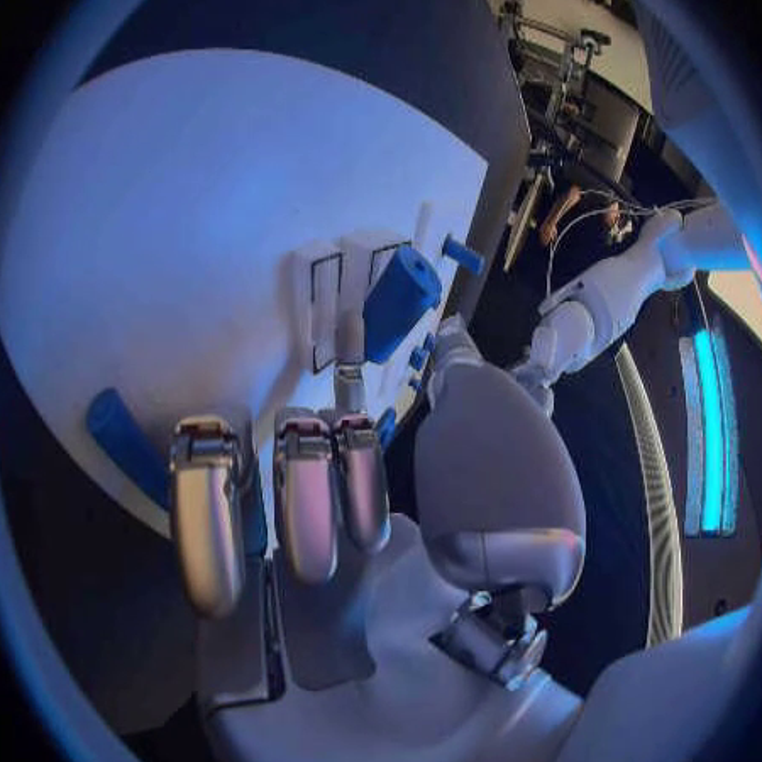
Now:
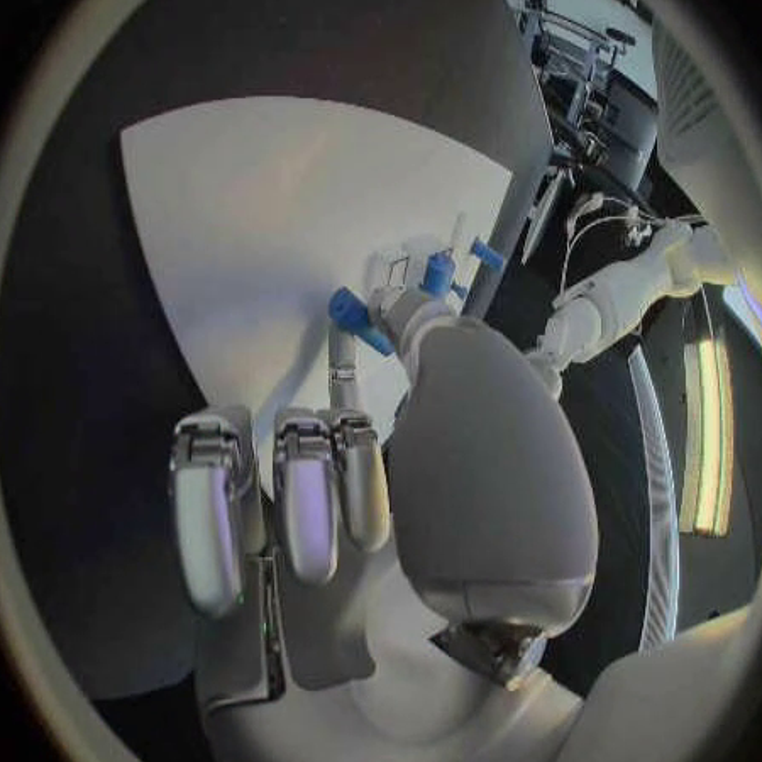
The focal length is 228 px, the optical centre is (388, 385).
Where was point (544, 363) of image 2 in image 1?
[534, 377]
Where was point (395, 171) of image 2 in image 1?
[313, 136]
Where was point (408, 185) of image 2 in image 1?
[339, 156]
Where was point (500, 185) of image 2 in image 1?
[475, 177]
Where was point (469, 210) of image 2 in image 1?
[438, 201]
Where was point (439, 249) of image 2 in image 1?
[398, 243]
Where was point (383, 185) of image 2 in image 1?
[295, 155]
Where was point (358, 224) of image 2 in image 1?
[258, 212]
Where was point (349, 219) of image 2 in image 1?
[242, 205]
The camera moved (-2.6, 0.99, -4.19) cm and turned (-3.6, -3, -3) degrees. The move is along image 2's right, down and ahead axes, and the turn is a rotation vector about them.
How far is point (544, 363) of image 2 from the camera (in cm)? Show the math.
In image 1: (534, 377)
Lens distortion: too large to triangulate
Depth ≈ 34.9 cm
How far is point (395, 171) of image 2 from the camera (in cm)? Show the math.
In image 1: (313, 136)
Lens distortion: too large to triangulate
Depth ≈ 10.6 cm
